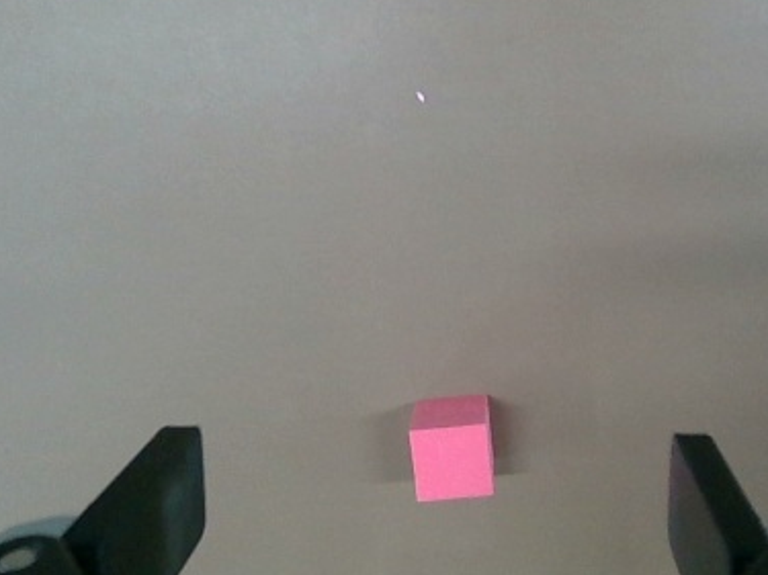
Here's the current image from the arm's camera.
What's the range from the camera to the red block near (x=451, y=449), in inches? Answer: Approx. 24 in
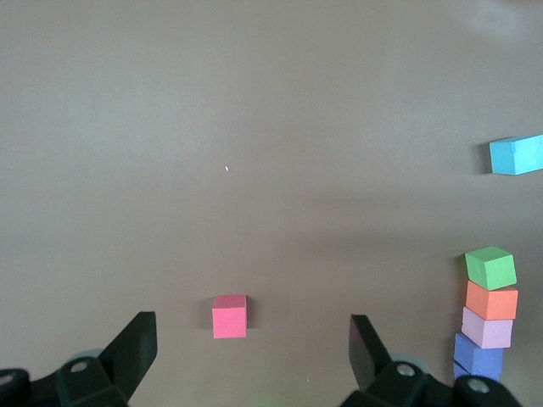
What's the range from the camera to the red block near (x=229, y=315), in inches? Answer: Approx. 24 in
